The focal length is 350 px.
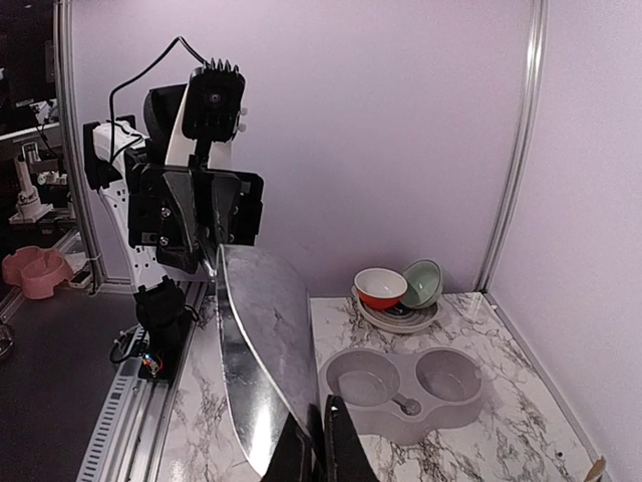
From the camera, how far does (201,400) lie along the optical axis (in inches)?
20.51

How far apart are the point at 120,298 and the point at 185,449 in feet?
1.447

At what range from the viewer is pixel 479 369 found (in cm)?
54.4

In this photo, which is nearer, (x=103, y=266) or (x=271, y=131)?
(x=271, y=131)

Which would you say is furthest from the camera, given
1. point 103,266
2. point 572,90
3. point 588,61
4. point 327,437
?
point 103,266

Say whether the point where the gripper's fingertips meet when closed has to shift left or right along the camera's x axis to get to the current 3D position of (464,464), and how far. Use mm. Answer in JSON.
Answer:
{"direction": "right", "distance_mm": 234}

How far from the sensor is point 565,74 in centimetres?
53.8

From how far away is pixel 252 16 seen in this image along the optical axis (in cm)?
57.5

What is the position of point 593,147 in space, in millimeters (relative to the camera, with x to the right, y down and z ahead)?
(534, -174, 491)

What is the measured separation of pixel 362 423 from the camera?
475 millimetres

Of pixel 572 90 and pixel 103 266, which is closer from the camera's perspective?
pixel 572 90

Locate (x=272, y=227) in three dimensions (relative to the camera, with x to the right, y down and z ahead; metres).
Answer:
(-0.091, -0.025, 0.781)

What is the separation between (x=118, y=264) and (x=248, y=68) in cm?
56.6

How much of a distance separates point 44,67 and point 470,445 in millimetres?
1212

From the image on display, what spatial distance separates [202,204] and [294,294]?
0.407 ft

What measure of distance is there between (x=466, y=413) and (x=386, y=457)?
6.01 inches

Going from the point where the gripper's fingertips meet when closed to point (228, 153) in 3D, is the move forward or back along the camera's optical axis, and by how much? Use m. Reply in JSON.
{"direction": "forward", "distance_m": 0.149}

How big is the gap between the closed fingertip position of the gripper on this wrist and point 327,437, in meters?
0.021

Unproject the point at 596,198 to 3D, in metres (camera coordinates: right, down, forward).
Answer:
(0.530, -0.075, 0.492)

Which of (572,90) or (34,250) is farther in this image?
(34,250)

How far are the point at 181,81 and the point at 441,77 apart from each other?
544 millimetres

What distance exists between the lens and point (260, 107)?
2.176 ft

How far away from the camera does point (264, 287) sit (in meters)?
0.115

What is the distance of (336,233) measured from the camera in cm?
79.8

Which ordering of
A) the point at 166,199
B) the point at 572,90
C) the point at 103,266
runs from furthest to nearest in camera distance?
the point at 103,266
the point at 572,90
the point at 166,199

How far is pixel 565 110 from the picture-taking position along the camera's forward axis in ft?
1.832

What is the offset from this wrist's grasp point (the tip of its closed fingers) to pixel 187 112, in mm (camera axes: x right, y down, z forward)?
(-83, -134, 113)
